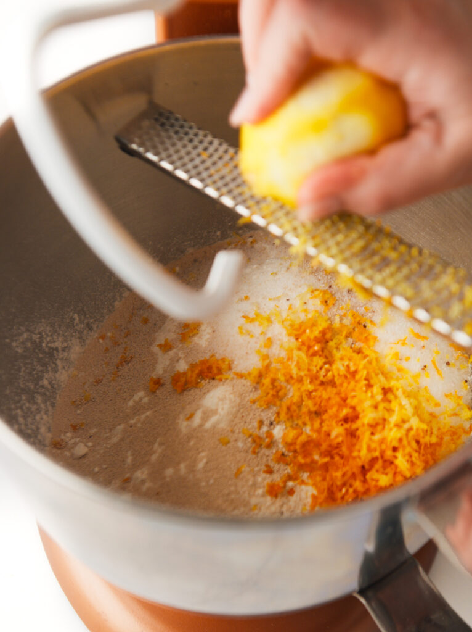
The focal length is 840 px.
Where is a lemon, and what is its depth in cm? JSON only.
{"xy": [319, 128], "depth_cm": 32.4}
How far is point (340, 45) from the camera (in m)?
0.31
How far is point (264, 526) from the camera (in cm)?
27.0
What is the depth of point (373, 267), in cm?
37.8
